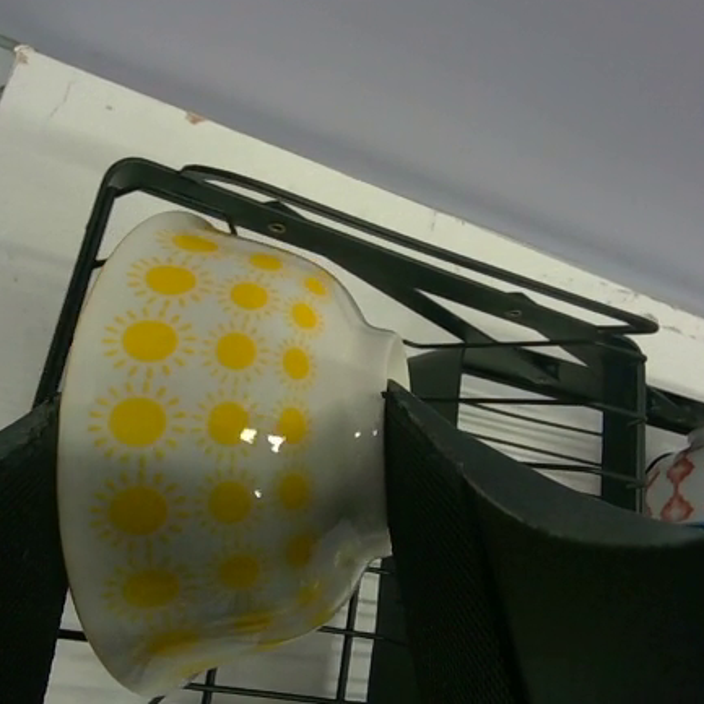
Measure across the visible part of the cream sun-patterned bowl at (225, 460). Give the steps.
True size ≈ 8.6 cm
Edge pixels: (205, 668), (248, 239)
Size in pixels = √((248 − 205)² + (668 − 239)²) = 431 px
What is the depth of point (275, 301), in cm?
12.5
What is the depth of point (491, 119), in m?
0.309
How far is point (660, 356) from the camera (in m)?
0.425
